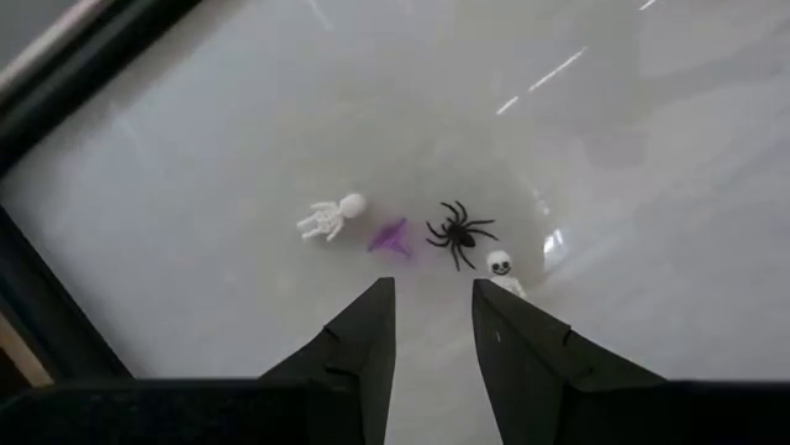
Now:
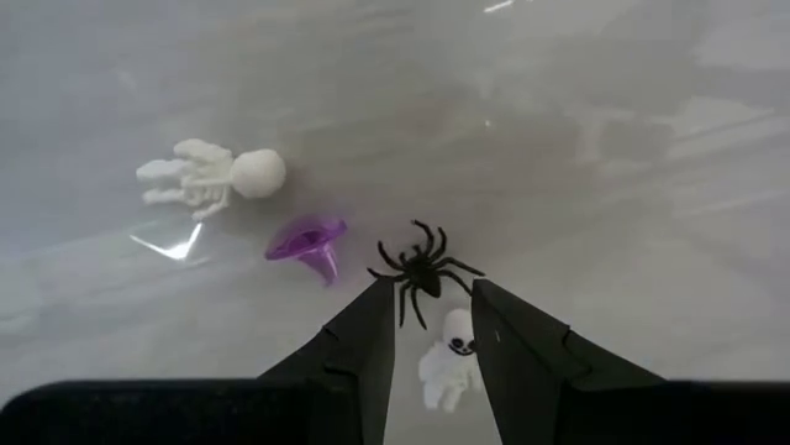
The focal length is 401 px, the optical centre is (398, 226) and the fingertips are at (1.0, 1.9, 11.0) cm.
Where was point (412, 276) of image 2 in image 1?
[454, 238]
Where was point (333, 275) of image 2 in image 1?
[407, 251]
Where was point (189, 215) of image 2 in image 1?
[325, 240]
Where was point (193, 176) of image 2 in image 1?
[322, 217]
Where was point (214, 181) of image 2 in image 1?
[333, 215]
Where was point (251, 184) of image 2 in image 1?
[351, 210]
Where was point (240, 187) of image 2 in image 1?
[346, 213]
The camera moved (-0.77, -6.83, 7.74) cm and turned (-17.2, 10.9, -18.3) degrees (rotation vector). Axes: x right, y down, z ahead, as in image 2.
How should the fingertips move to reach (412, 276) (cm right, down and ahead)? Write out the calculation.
Match in image 1: (454, 238)
Lens distortion: small
Without the rotation = (454, 238) rotated by (17.2, -10.9, 18.3) degrees = (391, 122)
Disparity in y = 122 - 276 = -154 px
Pixels from centre = 122 - 226 = -104 px
Depth = (focal length * move down - pixels from centre * move ahead) / disparity = (401 * (-6.83) - (-104) * 7.74) / (-154) = (-2738.83 - (-804.96)) / (-154) = -1933.87 / (-154) = 12.6 cm
Right of the camera = (x - centre x) * depth / focal length = (412 - 398) * 12.6 / 401 = 0.4 cm
Down from the camera = (y - centre y) * depth / focal length = (276 - 226) * 12.6 / 401 = 1.6 cm
Offset = (right, down, depth) - fingertips = (0.4, 1.6, 12.6) - (1.0, 1.9, 11.0) = (-0.6, -0.3, 1.6) cm
If I closed now, would that point be between the fingertips? no
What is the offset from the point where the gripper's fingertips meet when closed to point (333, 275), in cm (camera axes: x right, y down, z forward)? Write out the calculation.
Match in image 1: (407, 251)
Lens distortion: small
Without the rotation = (407, 251) rotated by (17.2, -10.9, 18.3) degrees = (341, 119)
Disparity in y = 119 - 275 = -156 px
Pixels from centre = 119 - 226 = -107 px
Depth = (focal length * move down - pixels from centre * move ahead) / disparity = (401 * (-6.83) - (-107) * 7.74) / (-156) = (-2738.83 - (-828.18)) / (-156) = -1910.65 / (-156) = 12.2 cm
Right of the camera = (x - centre x) * depth / focal length = (333 - 398) * 12.2 / 401 = -2.0 cm
Down from the camera = (y - centre y) * depth / focal length = (275 - 226) * 12.2 / 401 = 1.5 cm
Offset = (right, down, depth) - fingertips = (-2.0, 1.5, 12.2) - (1.0, 1.9, 11.0) = (-3.0, -0.4, 1.2) cm
If I closed now, would that point be between the fingertips? maybe
